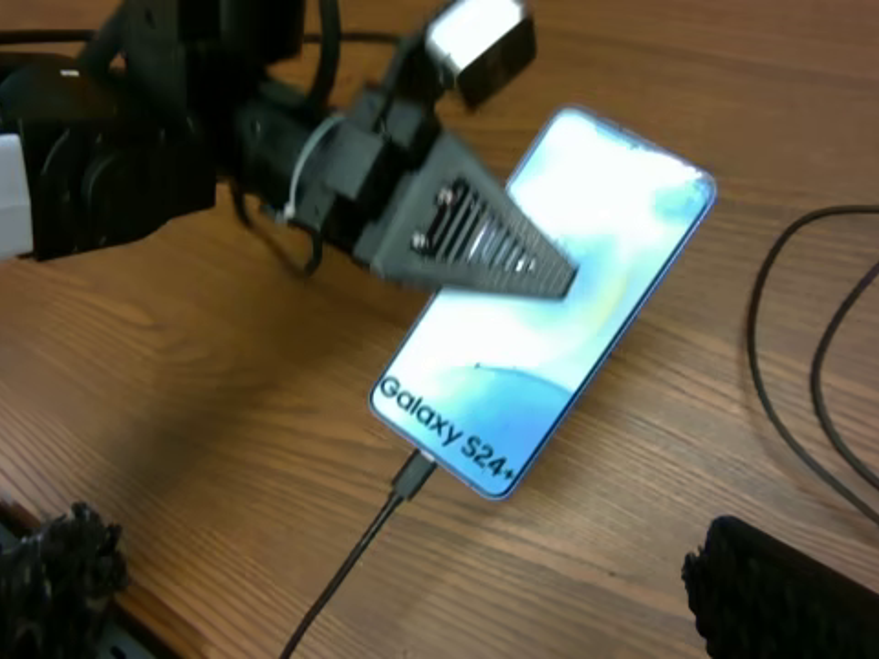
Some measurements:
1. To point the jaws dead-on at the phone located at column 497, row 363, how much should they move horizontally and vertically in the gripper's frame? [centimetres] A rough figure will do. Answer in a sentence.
Aligning the claw with the phone located at column 497, row 363 in gripper coordinates takes 3 centimetres right and 5 centimetres down.
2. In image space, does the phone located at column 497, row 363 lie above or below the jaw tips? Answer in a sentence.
The phone located at column 497, row 363 appears above the jaw tips in the photo.
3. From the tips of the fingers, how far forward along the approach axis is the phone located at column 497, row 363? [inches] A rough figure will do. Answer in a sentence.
The phone located at column 497, row 363 lies ahead of the gripper tips, along the gripper axis, by 6 inches.
